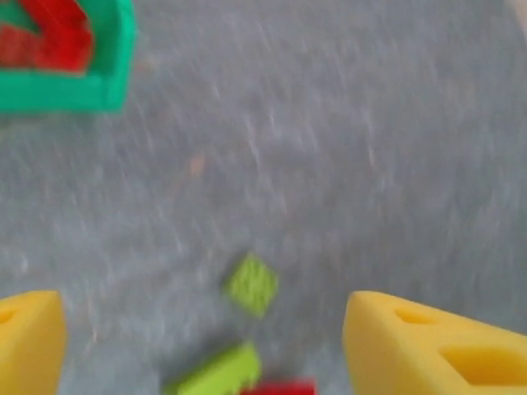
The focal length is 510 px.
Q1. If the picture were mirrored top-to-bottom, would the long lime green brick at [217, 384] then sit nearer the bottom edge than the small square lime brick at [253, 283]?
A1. no

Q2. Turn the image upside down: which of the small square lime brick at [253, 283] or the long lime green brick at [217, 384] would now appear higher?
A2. the long lime green brick

